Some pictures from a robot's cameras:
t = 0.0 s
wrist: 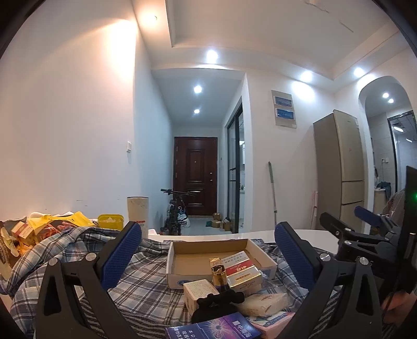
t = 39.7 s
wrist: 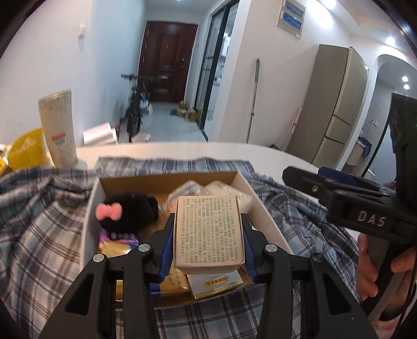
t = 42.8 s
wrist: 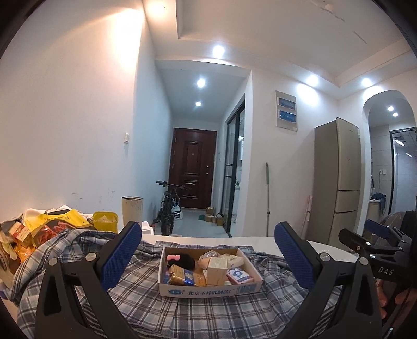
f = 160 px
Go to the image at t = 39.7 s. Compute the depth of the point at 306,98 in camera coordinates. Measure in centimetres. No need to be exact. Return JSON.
{"estimate_cm": 144}

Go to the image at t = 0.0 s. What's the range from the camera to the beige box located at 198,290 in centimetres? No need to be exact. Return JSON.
{"estimate_cm": 21}

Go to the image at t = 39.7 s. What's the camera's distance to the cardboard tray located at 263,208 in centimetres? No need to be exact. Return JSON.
{"estimate_cm": 22}

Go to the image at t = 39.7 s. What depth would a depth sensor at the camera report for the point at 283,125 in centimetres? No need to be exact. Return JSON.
{"estimate_cm": 164}

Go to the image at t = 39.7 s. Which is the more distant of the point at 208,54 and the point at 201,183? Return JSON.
{"estimate": "point at 208,54"}

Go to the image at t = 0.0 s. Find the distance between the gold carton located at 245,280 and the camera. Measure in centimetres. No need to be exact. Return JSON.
{"estimate_cm": 21}

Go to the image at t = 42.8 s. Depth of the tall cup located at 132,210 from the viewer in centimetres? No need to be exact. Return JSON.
{"estimate_cm": 50}

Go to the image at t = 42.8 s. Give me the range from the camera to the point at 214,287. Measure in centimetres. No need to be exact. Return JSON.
{"estimate_cm": 28}

